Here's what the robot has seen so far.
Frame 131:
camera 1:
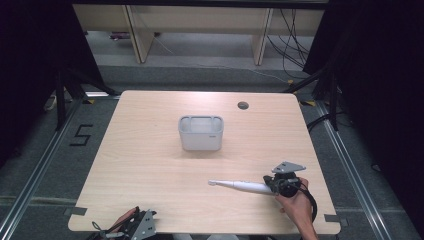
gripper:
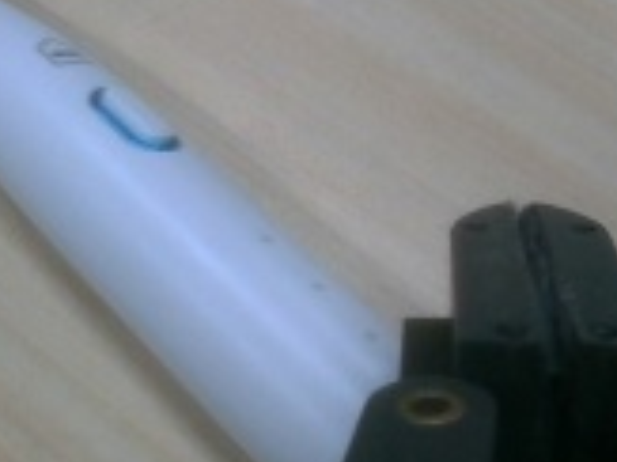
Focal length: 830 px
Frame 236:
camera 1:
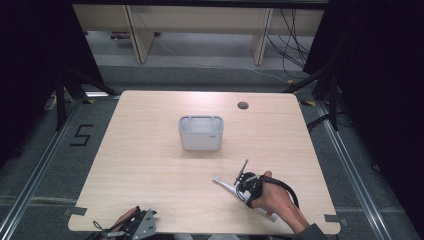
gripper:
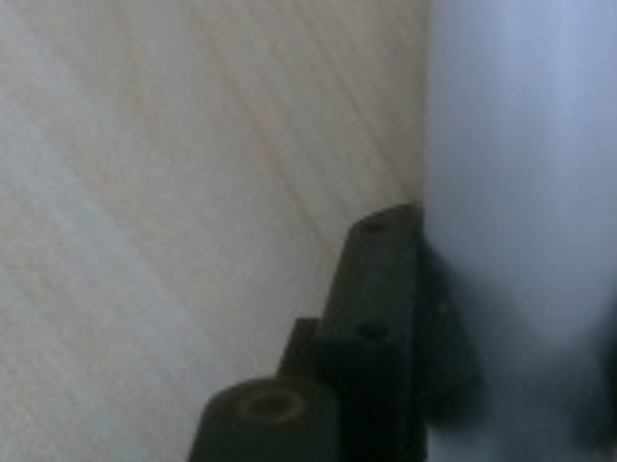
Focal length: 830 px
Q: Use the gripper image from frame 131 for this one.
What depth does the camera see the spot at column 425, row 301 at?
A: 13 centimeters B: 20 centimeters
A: A
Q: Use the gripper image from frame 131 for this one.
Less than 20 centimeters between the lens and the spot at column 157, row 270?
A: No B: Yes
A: B
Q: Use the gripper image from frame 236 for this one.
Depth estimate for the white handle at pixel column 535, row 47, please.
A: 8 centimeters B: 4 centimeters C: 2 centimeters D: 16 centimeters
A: A
